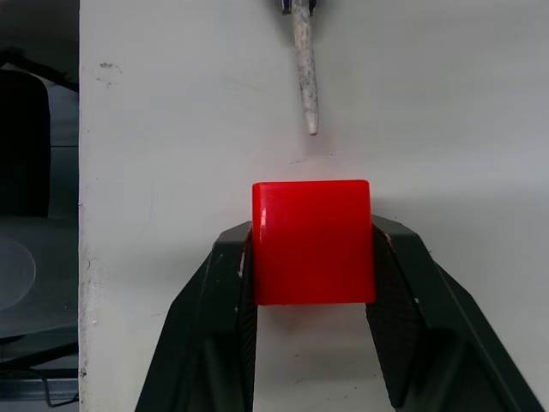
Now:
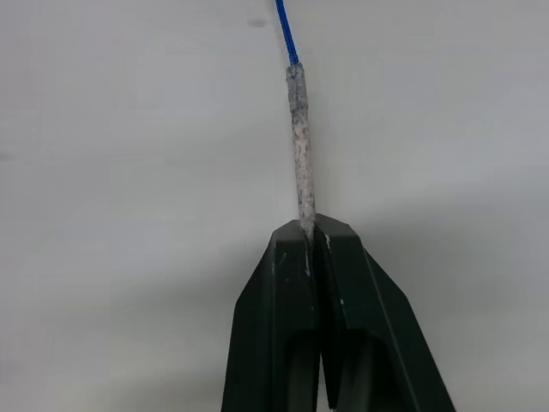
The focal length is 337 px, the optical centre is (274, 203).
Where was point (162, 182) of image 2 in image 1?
[258, 112]
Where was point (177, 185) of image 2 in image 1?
[272, 118]
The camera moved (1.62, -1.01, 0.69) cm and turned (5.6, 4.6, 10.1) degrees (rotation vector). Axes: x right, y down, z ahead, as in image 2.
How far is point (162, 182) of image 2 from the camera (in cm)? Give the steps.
Match in image 1: (258, 112)
Lens distortion: small
Without the rotation = (258, 112) rotated by (-5.6, -4.6, -10.1) degrees = (219, 152)
Disparity in x = 219 - 162 = 57 px
Pixels from centre = 219 - 274 = -55 px
Depth = (focal length * move right - pixels from centre * move ahead) / disparity = (337 * 1.62 - (-55) * 0.69) / 57 = (545.94 - (-37.95)) / 57 = 583.89 / 57 = 10.2 cm
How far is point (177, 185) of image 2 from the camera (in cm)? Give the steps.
Match in image 1: (272, 118)
Lens distortion: small
Without the rotation = (272, 118) rotated by (-5.6, -4.6, -10.1) degrees = (233, 156)
Disparity in x = 233 - 177 = 56 px
Pixels from centre = 233 - 274 = -41 px
Depth = (focal length * move right - pixels from centre * move ahead) / disparity = (337 * 1.62 - (-41) * 0.69) / 56 = (545.94 - (-28.29)) / 56 = 574.23 / 56 = 10.3 cm
